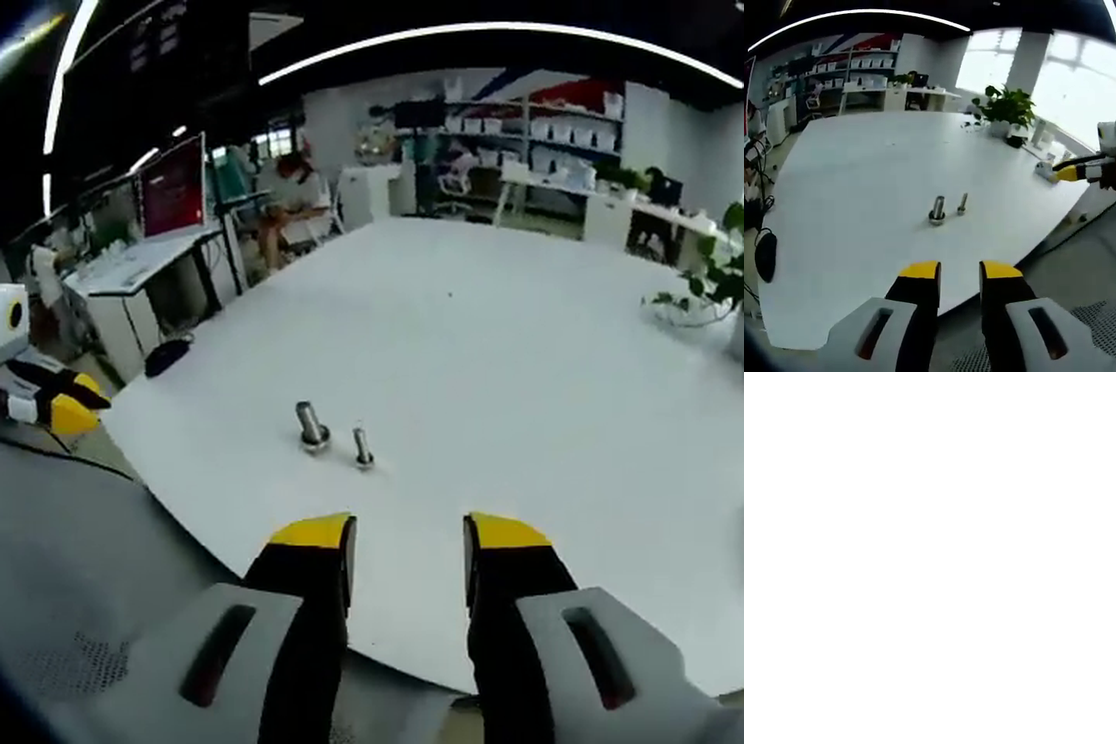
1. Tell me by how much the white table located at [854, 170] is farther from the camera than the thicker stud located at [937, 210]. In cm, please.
13.6 centimetres
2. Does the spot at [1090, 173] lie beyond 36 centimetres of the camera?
no
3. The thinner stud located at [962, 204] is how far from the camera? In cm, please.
38.5 centimetres
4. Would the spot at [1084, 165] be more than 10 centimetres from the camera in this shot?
yes
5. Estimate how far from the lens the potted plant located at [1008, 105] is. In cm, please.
81.9 centimetres
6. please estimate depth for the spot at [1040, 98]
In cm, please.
197.8 centimetres
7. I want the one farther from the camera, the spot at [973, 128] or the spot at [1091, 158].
the spot at [973, 128]
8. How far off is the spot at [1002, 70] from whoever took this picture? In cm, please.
252.1 centimetres
